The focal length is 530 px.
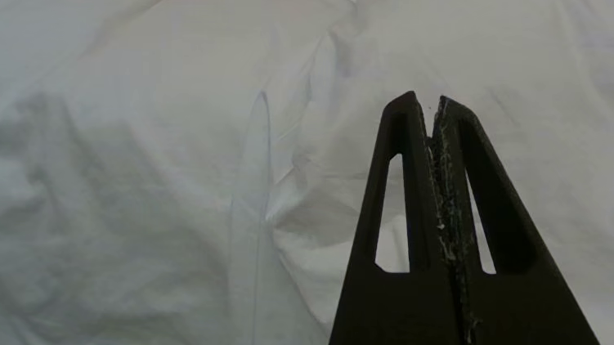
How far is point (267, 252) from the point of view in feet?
1.295

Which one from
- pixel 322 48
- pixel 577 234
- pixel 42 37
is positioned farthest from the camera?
pixel 42 37

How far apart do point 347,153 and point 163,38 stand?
231 millimetres

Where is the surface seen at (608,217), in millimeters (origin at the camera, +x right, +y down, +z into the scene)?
(188, 29, 306)

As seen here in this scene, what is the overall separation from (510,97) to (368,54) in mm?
98

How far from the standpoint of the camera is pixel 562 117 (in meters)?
0.316

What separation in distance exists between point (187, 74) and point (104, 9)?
5.88 inches

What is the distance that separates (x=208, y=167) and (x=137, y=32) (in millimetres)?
167

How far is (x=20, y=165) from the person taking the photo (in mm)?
459

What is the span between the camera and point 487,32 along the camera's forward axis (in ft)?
1.133

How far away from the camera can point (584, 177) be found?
0.310 metres

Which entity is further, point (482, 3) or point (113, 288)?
point (113, 288)

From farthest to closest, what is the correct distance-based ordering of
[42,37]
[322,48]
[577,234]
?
[42,37], [322,48], [577,234]

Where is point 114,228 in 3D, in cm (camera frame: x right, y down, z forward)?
(-14.6, 4.2, 44.1)

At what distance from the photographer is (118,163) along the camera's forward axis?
43.0cm

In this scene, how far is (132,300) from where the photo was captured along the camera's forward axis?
1.476 feet

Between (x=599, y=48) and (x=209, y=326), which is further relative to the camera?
(x=209, y=326)

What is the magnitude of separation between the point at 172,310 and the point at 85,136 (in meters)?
0.150

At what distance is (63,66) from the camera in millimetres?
467

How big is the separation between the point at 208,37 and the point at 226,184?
14.9 centimetres

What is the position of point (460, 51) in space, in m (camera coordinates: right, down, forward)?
(0.103, -0.081, 0.338)

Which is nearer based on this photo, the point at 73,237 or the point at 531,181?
the point at 531,181

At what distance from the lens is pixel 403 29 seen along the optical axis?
35.6 centimetres
